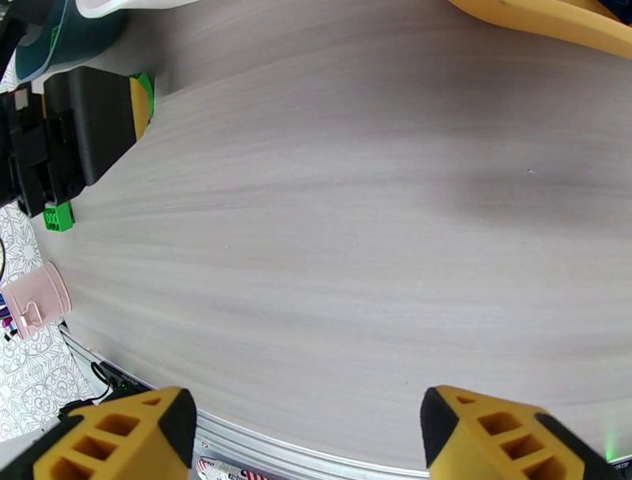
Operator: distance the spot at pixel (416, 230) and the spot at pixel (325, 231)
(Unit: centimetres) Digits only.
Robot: 4.8
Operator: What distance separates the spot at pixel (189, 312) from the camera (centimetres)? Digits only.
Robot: 25.6
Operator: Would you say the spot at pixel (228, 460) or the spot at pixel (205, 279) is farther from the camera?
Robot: spot at pixel (228, 460)
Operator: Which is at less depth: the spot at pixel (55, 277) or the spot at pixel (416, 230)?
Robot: spot at pixel (416, 230)
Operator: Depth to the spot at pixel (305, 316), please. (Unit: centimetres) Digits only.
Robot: 20.3
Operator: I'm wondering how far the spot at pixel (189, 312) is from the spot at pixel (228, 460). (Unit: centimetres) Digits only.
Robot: 24.6
